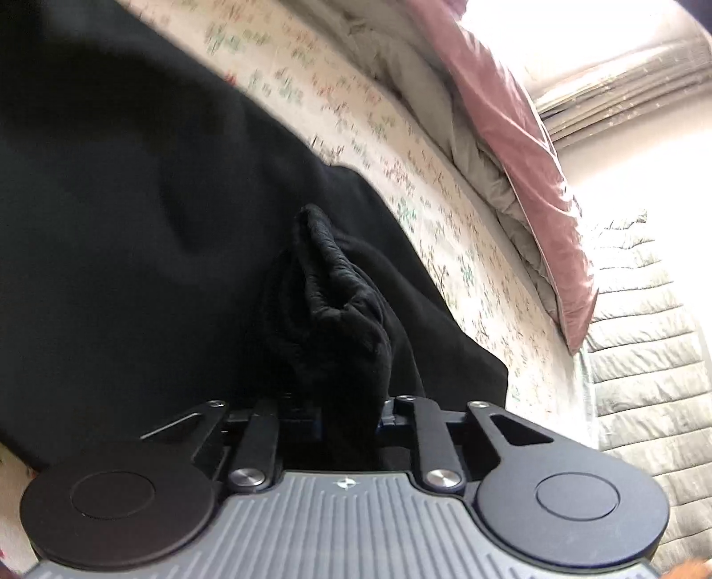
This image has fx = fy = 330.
the spot at (576, 313) to the floral bedsheet at (401, 178) depth separation: 0.500 m
the black pants at (134, 214) depth value: 0.121 m
shallower of the spot at (561, 162) and the spot at (175, 271): the spot at (175, 271)
more distant: the spot at (269, 536) or the spot at (315, 123): the spot at (315, 123)
the spot at (151, 97) depth: 0.125 m
depth reading for the spot at (568, 158): 1.875 m
